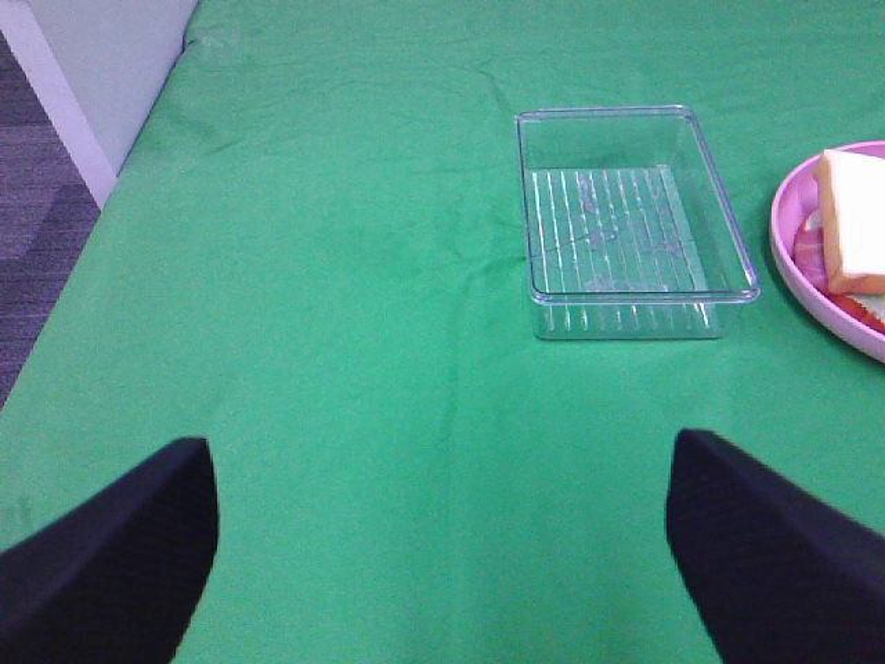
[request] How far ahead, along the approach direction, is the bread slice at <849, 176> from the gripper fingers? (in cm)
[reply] 34 cm
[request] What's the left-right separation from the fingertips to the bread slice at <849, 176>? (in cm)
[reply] 27 cm to the right
